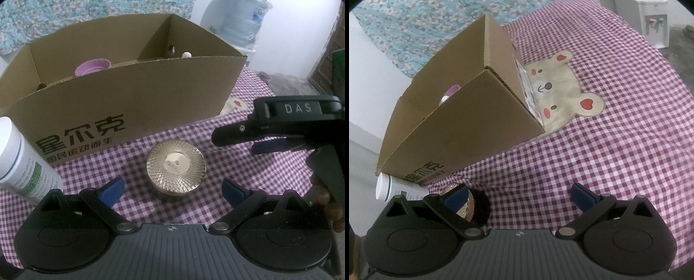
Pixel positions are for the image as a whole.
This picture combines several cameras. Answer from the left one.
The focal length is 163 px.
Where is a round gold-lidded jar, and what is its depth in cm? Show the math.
Position in the image: (176, 167)
Endpoints: (147, 168), (205, 168)
Size in pixels = 205 − 147 = 58 px
Actual size ≈ 5.3 cm
Depth = focal length × actual size / size in pixels = 163 × 5.3 / 58 = 14.9 cm
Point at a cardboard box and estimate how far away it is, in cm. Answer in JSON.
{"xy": [129, 94], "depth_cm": 13.9}
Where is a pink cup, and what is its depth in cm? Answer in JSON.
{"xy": [93, 66], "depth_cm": 26.1}
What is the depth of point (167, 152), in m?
0.15
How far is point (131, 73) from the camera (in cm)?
12.0
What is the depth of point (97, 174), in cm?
17.8
